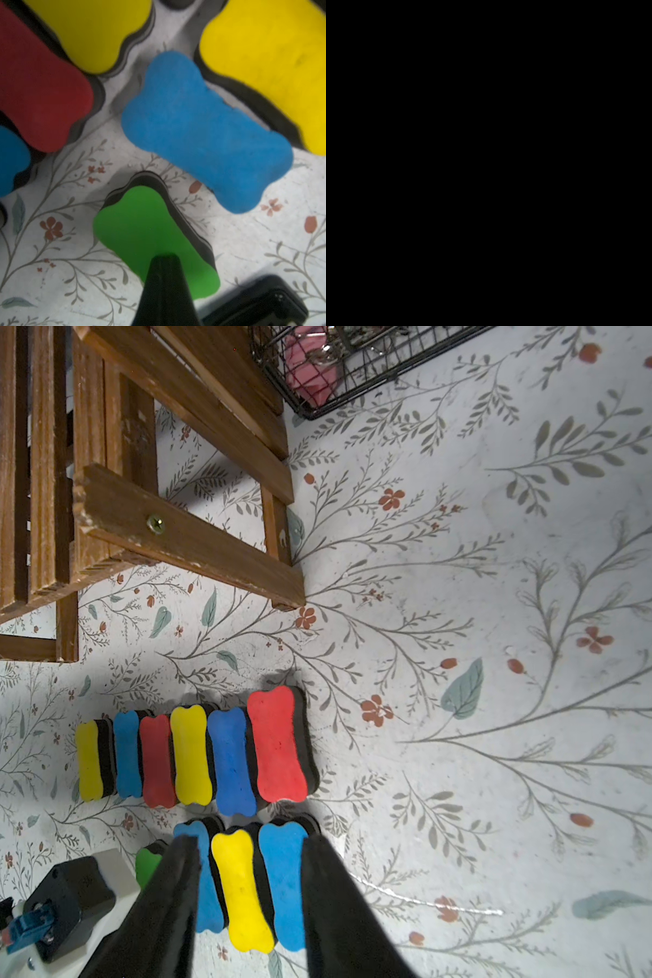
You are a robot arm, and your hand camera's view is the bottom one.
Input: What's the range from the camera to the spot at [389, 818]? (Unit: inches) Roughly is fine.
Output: Roughly 9 inches from the viewpoint.
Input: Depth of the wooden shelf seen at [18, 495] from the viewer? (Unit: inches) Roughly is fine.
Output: Depth: 7 inches.
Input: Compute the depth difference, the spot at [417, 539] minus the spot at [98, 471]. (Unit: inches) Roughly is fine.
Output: The spot at [417, 539] sits 5 inches further back.
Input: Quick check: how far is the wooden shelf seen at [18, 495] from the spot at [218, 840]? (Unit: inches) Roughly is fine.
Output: approx 10 inches
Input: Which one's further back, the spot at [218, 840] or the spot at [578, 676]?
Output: The spot at [218, 840] is the farther one.
